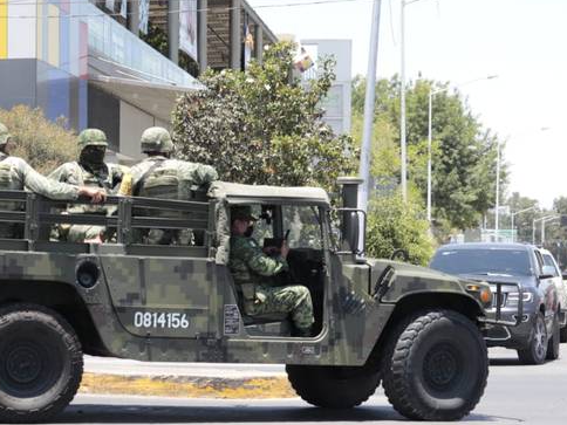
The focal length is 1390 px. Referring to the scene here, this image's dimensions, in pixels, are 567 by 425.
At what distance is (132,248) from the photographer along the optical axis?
10.9 m

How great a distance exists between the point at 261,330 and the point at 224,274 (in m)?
0.58

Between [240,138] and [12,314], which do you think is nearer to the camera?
[12,314]

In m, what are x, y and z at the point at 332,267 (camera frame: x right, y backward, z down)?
(0.40, -11.45, 0.45)

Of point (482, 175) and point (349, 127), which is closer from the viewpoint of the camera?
point (349, 127)

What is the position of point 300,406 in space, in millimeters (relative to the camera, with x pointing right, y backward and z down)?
(163, -13319, 1864)

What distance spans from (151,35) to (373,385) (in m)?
39.5

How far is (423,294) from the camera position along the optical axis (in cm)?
1183

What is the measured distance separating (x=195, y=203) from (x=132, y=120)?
33.6 meters

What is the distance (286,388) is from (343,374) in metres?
1.52

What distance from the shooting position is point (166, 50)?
52.7 meters

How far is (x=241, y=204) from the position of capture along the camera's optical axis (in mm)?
11279

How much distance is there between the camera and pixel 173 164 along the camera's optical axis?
444 inches

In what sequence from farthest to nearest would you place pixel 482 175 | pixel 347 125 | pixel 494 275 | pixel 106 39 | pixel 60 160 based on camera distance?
pixel 482 175 → pixel 347 125 → pixel 106 39 → pixel 60 160 → pixel 494 275

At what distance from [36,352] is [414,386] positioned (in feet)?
10.3

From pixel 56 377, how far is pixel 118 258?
1.04 metres

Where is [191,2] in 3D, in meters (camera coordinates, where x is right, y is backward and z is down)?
(-3.59, -54.40, -8.19)

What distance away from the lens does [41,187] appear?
10.6 m

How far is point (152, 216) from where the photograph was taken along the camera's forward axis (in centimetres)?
1108

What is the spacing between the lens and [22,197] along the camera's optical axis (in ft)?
34.7

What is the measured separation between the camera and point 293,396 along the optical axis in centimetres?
1396

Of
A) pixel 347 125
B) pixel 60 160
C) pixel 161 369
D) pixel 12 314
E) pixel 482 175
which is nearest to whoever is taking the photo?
pixel 12 314

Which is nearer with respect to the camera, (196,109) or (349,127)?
(196,109)
